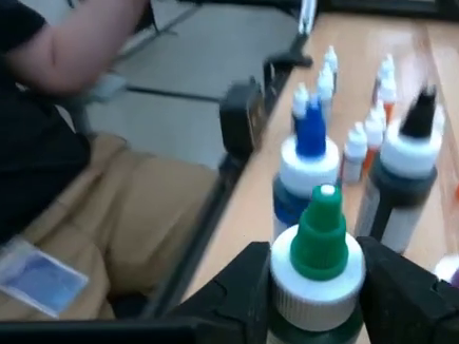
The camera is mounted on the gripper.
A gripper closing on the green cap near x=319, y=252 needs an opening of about 1.1 cm.
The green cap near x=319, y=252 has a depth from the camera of 8.3 cm.
